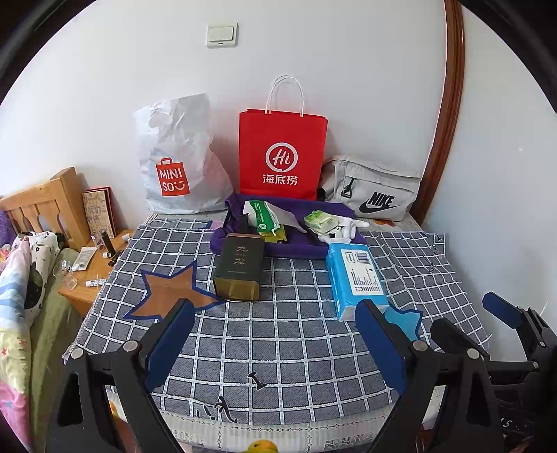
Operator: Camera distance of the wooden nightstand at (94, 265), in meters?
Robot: 0.592 m
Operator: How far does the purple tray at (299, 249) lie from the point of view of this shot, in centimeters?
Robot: 45.8 cm
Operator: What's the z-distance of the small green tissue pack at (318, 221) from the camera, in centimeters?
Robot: 52.6 cm
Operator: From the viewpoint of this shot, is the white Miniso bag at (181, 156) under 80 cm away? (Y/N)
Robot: Y
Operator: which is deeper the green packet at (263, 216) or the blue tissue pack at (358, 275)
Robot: the green packet
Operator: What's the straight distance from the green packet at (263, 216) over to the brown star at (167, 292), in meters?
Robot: 0.274 m
